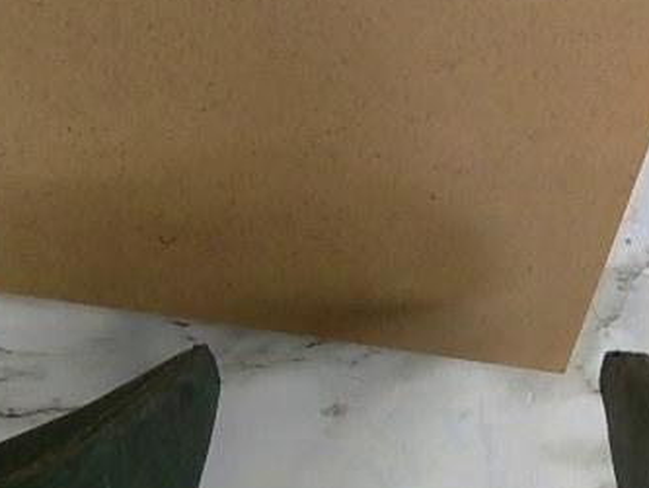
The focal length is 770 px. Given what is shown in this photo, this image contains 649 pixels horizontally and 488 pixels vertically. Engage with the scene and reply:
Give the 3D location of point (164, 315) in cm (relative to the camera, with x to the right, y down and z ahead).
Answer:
(-3.1, 1.4, 15.8)

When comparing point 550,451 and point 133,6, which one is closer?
point 133,6

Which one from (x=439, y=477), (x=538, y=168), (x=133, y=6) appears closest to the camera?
(x=133, y=6)

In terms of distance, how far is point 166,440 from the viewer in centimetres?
12.5

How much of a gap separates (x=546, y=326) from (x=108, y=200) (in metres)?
0.104

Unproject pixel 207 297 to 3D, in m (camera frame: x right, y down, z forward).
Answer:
(-0.023, 0.011, 0.159)

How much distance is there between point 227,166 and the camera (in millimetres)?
151

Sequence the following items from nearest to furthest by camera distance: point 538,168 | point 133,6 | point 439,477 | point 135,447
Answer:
point 135,447 → point 133,6 → point 538,168 → point 439,477

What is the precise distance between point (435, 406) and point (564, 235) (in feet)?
0.170

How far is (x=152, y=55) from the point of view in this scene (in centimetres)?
14.2

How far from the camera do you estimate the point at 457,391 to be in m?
0.183

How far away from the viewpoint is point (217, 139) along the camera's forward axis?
0.490ft

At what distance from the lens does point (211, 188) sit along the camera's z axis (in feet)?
0.499

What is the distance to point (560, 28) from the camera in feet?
0.517

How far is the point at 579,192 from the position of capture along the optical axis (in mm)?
172

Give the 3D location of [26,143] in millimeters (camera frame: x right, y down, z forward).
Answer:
(-51, -17, 142)

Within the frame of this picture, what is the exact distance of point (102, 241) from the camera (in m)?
0.151

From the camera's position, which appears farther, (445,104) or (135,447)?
(445,104)

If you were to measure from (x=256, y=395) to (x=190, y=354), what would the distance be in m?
0.032

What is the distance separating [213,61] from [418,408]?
92 millimetres

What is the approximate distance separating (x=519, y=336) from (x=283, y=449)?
6.2 cm

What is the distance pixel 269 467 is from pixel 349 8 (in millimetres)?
101

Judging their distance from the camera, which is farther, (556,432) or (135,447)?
(556,432)
